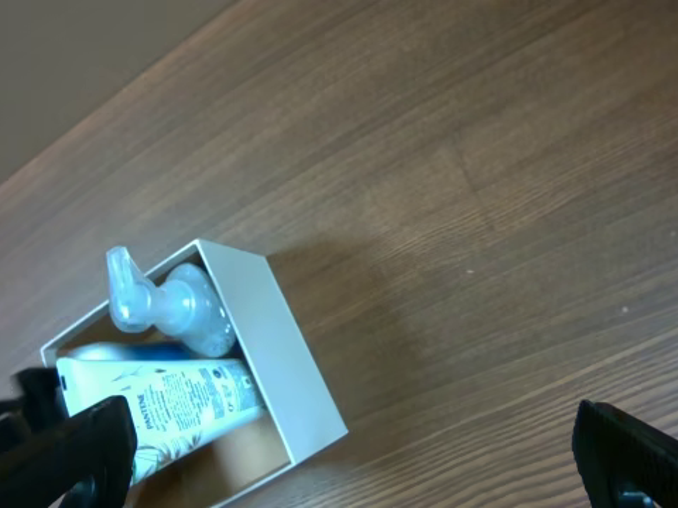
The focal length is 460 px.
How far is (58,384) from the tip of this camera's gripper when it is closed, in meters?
0.243

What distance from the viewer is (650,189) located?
34.1 cm

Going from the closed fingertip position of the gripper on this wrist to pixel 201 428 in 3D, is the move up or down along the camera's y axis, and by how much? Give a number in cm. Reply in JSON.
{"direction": "down", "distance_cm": 7.7}

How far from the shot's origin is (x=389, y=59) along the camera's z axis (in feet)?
1.457

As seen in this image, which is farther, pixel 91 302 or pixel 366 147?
pixel 91 302

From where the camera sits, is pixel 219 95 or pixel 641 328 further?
pixel 219 95

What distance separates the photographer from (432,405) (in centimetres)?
37.9

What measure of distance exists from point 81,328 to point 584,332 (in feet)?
1.372

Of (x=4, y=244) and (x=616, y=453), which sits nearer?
(x=616, y=453)

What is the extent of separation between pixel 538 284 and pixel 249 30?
41.0cm

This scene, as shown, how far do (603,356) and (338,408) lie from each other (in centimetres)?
22.3

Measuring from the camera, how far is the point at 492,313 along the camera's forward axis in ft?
1.220

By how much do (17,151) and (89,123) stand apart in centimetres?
10.2

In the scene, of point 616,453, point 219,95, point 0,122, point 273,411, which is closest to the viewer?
point 616,453

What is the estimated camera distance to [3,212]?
0.622 metres

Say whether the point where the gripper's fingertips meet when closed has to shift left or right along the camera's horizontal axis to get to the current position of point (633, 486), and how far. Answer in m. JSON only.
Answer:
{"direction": "right", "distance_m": 0.045}

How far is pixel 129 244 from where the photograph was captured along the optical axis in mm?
531

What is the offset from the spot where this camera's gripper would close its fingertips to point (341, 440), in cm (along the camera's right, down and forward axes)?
(-0.3, 13.0, 30.9)

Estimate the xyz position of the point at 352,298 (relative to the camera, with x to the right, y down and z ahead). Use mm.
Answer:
(13, 41, 420)

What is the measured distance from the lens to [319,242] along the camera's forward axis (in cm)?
44.1

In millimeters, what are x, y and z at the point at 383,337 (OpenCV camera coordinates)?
(40, 74, 403)

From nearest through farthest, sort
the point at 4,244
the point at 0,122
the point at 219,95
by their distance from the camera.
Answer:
1. the point at 219,95
2. the point at 0,122
3. the point at 4,244

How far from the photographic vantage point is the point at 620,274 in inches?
13.40

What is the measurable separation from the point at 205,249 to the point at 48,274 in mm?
321

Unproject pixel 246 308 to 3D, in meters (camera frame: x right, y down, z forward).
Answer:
(-0.073, 0.043, 0.371)

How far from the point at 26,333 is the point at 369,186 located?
1.500 ft

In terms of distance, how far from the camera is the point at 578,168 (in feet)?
1.192
